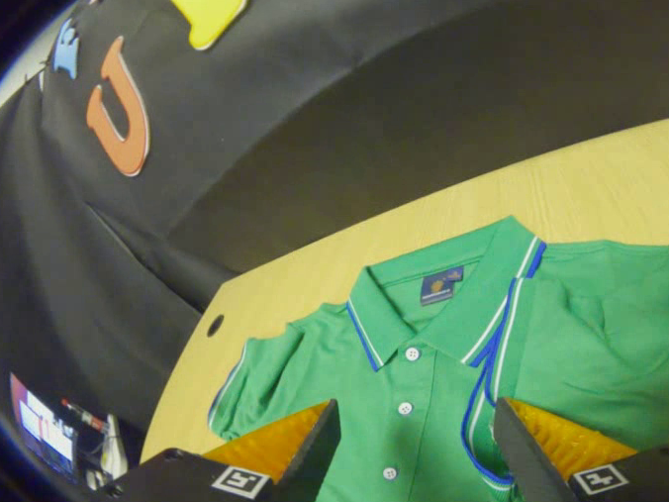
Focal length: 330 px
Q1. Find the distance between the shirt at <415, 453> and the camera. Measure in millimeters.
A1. About 140mm

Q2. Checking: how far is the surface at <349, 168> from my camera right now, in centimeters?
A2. About 33.4cm

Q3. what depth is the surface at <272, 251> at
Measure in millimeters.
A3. About 507mm

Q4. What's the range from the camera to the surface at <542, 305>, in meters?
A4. About 0.132m

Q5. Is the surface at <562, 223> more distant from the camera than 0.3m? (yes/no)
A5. No

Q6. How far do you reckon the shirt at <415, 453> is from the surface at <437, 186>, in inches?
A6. About 11.3in

